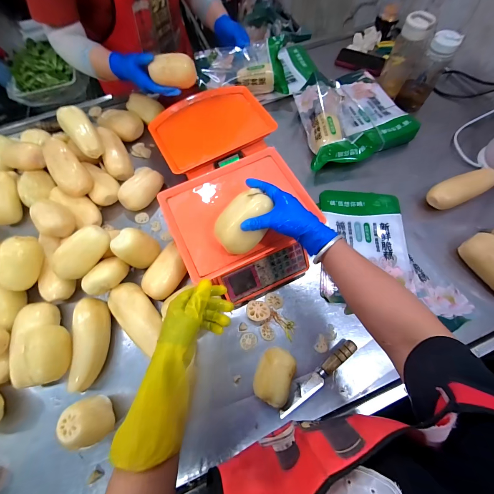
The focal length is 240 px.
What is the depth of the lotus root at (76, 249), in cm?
54.6
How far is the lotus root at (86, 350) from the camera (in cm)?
51.1
